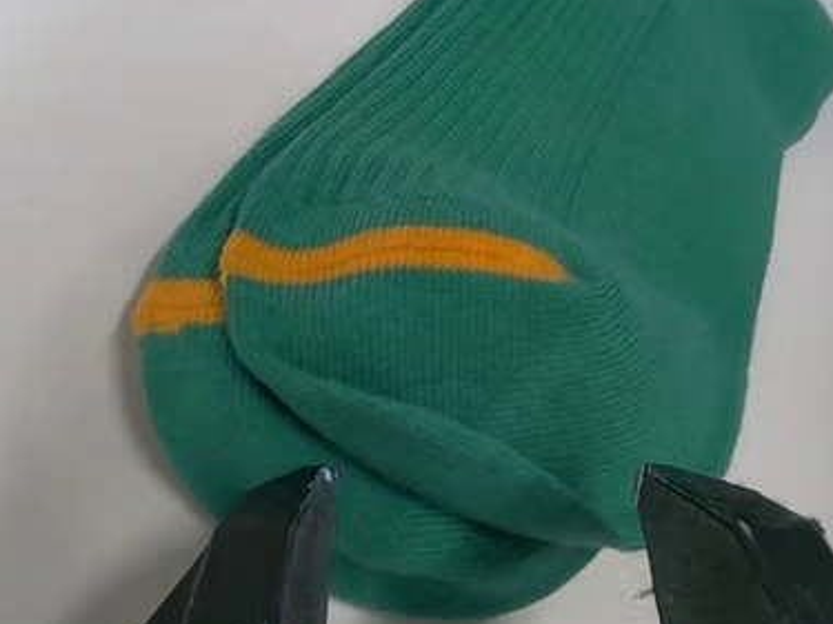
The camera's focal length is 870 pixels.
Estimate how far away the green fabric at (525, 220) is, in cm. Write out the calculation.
Physical size ~ 8.9 cm
Opposite edges: (352, 60), (739, 417)
Apparent size = sqrt((739 - 352)**2 + (417 - 60)**2) = 527 px
Depth = focal length * physical size / apparent size = 870 * 8.9 / 527 = 14.7 cm
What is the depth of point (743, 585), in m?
0.072
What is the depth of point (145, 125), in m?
0.134
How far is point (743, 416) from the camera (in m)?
0.163
